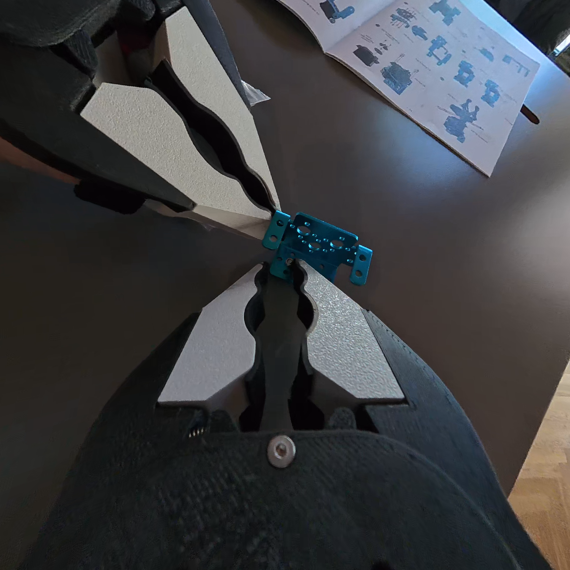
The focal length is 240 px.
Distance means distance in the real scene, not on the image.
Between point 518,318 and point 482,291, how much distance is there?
1.42 inches

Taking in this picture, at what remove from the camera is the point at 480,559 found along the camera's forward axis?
38 millimetres

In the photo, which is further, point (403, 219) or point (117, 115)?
point (403, 219)

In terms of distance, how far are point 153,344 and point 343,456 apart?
117 millimetres

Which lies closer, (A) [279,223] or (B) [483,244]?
(A) [279,223]

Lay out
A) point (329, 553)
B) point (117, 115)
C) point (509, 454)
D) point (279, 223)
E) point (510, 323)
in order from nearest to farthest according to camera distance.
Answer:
point (329, 553) → point (117, 115) → point (279, 223) → point (509, 454) → point (510, 323)

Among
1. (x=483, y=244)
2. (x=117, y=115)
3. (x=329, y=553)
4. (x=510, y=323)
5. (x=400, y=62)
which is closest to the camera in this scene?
(x=329, y=553)

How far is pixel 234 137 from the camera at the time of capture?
4.30 inches

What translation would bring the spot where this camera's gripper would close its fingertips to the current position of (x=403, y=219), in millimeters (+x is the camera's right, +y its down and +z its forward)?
(100, -41, 46)

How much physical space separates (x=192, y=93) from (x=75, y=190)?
0.061 meters

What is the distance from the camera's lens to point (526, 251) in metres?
0.221

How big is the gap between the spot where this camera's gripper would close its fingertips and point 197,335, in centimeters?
8.1

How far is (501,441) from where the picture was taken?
0.523 feet

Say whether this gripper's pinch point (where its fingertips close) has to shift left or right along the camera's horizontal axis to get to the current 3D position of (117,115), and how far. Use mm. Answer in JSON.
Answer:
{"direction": "left", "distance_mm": 51}

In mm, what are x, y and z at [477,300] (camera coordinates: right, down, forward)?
(154, 13, 191)

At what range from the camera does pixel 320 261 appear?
0.476ft

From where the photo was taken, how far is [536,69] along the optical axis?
34.1cm

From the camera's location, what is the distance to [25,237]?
0.132 m

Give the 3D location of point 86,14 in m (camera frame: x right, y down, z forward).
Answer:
(-0.055, -0.075, 0.066)

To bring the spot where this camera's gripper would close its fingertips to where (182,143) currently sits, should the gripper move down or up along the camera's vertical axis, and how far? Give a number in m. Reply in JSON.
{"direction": "up", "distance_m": 0.041}

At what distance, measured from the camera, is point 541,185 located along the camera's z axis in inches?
10.18

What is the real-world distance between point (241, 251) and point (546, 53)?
6.606 feet

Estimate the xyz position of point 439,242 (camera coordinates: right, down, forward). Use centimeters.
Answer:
(13.0, -3.6, 20.1)

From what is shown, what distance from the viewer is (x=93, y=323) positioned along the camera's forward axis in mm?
127

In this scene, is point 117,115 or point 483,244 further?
point 483,244

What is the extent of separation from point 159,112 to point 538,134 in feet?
1.391

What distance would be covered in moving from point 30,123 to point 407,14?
0.439 meters
